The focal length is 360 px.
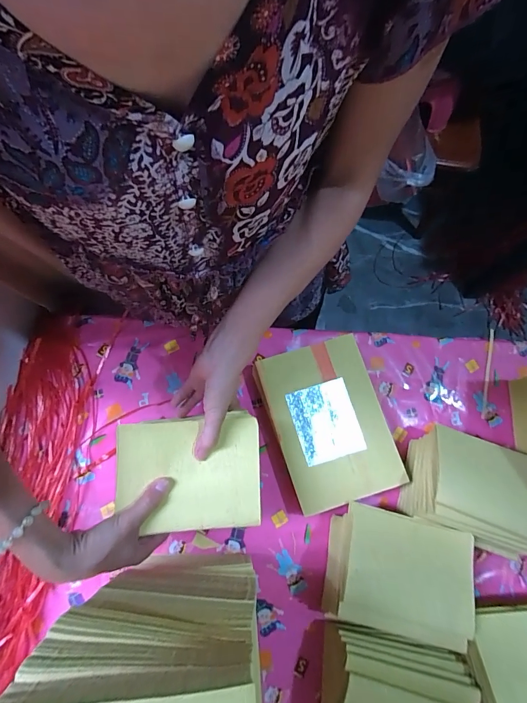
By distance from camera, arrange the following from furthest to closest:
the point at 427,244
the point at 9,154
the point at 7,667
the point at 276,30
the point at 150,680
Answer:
the point at 427,244
the point at 7,667
the point at 150,680
the point at 9,154
the point at 276,30

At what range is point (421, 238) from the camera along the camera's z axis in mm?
1490

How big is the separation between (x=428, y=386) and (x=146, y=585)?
1.598ft

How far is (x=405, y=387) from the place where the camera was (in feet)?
1.948

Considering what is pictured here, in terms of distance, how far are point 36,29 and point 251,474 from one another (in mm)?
394

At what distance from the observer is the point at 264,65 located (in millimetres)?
179

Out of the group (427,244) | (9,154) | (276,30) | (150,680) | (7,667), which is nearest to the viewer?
(276,30)

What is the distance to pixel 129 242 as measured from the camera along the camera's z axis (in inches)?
10.92

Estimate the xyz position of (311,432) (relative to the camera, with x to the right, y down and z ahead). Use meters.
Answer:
(0.070, 0.118, 0.526)

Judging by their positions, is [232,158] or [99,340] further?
[99,340]

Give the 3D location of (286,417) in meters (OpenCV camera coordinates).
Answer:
(0.034, 0.097, 0.533)

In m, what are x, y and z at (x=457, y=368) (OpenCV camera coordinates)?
(0.322, 0.028, 0.599)

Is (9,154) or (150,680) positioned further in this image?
(150,680)

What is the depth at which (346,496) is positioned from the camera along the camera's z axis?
19.80 inches

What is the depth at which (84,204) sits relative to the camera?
229 millimetres

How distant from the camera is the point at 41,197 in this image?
0.232m

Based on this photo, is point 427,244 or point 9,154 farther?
point 427,244

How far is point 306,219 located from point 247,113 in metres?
0.170

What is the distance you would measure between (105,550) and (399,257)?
1476 millimetres

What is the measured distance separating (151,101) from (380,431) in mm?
478

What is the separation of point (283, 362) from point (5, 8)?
0.453 meters

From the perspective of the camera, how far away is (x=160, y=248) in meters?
0.295

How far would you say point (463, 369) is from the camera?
59.9 cm
